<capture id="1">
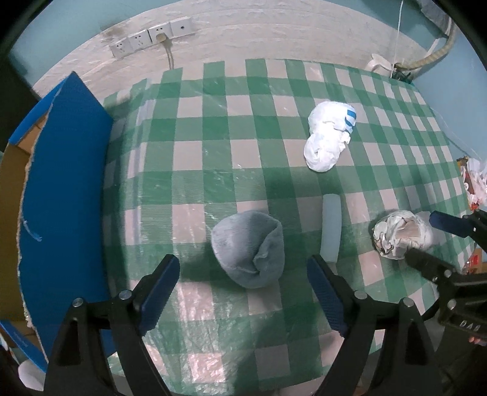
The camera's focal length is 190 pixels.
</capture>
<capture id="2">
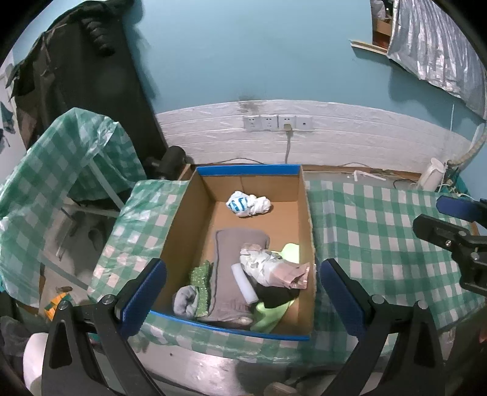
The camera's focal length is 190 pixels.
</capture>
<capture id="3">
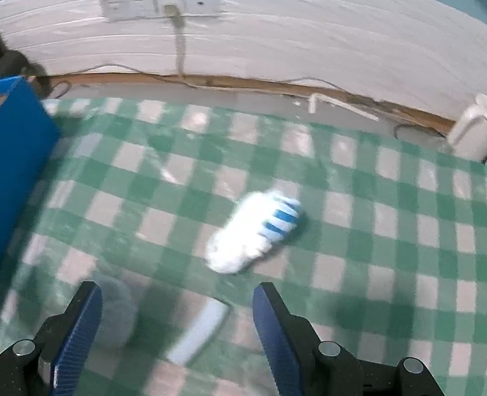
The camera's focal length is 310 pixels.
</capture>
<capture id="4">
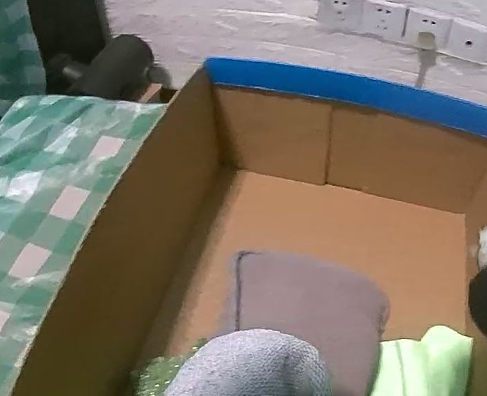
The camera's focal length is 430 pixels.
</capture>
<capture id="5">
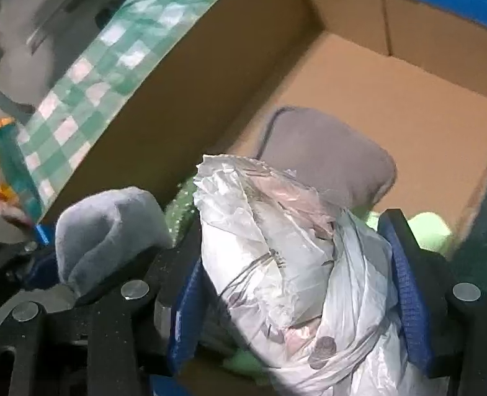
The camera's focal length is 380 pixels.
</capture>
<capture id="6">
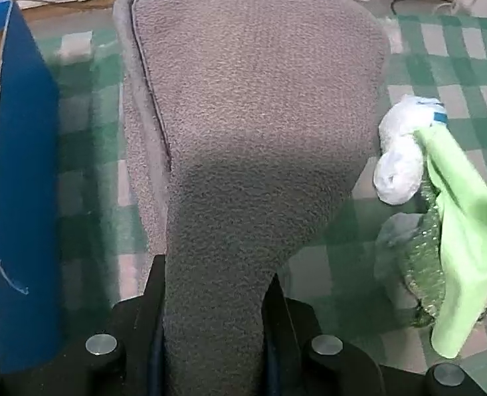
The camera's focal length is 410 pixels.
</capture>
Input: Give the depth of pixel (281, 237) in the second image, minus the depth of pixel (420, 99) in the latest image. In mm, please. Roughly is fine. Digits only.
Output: 85
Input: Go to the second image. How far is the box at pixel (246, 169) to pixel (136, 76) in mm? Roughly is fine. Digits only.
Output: 850
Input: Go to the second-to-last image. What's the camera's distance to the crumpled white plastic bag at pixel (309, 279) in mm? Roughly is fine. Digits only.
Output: 91
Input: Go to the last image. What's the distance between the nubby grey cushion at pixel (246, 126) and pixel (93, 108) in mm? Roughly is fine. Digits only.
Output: 239
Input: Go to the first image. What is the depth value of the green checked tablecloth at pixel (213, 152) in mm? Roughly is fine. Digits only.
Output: 186
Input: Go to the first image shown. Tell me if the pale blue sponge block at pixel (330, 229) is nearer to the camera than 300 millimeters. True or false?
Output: true
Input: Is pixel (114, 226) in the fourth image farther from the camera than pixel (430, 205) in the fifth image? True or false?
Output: false
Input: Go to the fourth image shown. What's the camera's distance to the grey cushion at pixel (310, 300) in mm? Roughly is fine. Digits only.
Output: 255
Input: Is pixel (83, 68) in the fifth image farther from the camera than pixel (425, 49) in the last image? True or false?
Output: true
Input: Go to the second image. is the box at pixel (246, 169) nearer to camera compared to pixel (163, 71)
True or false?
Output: true
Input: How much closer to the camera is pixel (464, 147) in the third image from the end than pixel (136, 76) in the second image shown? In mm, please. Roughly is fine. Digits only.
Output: 387
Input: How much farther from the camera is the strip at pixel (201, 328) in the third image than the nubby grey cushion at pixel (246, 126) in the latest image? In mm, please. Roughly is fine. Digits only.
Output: 139
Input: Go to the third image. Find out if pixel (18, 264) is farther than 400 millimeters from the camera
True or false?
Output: false
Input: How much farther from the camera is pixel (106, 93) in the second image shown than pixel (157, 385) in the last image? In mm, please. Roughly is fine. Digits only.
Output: 457
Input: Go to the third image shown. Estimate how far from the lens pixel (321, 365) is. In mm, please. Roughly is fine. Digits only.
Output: 73
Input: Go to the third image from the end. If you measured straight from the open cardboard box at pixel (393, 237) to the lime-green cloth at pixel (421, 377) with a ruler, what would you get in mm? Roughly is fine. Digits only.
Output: 120
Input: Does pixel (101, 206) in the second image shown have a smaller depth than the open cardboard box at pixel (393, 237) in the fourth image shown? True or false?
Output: false
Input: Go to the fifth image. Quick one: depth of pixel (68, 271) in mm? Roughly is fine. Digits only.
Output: 154
